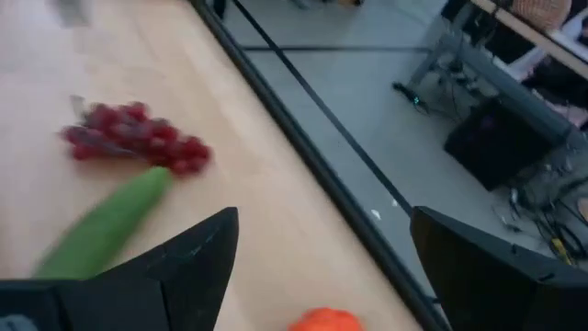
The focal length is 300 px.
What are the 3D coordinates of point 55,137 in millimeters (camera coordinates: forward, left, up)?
(301, 246, 30)

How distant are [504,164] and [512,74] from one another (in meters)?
0.674

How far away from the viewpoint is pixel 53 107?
1.054 feet

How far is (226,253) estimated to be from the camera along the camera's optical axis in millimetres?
92

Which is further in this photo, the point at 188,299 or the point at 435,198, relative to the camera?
the point at 435,198

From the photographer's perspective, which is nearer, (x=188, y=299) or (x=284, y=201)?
(x=188, y=299)

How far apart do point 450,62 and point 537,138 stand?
1166 millimetres

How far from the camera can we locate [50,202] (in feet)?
0.857

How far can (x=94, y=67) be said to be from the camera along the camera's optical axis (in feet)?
1.233

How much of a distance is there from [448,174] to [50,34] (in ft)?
7.096

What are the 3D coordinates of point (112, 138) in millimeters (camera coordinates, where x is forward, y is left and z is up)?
(283, 176, 27)

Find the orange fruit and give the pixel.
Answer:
(322,321)

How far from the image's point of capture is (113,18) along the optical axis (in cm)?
44.9

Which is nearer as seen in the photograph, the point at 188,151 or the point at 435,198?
the point at 188,151

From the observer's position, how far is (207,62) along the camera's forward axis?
466 millimetres

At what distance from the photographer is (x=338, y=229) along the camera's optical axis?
1.161ft

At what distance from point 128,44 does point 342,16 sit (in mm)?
3142

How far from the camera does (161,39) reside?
0.458 m

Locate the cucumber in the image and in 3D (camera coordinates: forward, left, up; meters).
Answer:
(102,231), at (0.231, 0.152, -0.051)
